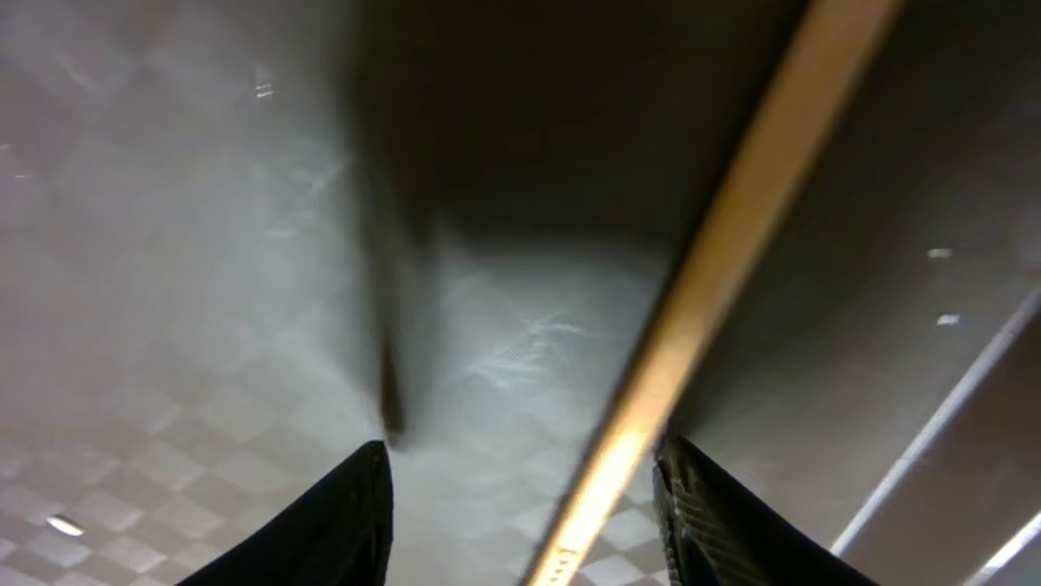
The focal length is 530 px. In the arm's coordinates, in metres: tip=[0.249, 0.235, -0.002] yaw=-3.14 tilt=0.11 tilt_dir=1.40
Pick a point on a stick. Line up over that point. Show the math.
Stick: at (734, 212)
Spot straight below the gripper: (515, 446)
Offset right in the picture: about 0.031 m
Offset up in the picture: about 0.049 m
Picture right, in the arm's axes = (cos(yaw), sin(yaw)) = (cos(-3.14), sin(-3.14)) = (-1.000, -0.002)
Picture up, in the arm's axes = (-sin(yaw), cos(yaw)) = (0.002, -1.000)
Move = offset right * picture right + offset up * picture up = 0.031 * (-1.000, -0.002) + 0.049 * (0.002, -1.000) = (-0.031, -0.049) m
Target = tip + move = (0.249, 0.235) + (-0.031, -0.049) = (0.218, 0.186) m
Length of the move = sqrt((-0.031)^2 + (-0.049)^2) = 0.058 m
Lined up before moving (within 0.02 m)? 0.058 >= 0.02, so no
